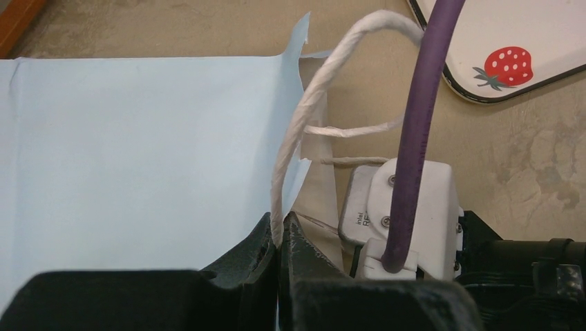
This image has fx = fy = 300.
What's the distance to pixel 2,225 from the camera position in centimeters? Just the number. 24.1
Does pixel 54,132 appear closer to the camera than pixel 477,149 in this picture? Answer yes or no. Yes.
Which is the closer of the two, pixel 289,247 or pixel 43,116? pixel 289,247
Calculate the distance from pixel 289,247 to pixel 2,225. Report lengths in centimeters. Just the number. 28.0
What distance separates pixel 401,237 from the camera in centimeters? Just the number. 10.8
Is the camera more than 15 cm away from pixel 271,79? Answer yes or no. Yes.
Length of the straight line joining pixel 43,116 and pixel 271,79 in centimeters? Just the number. 20.0
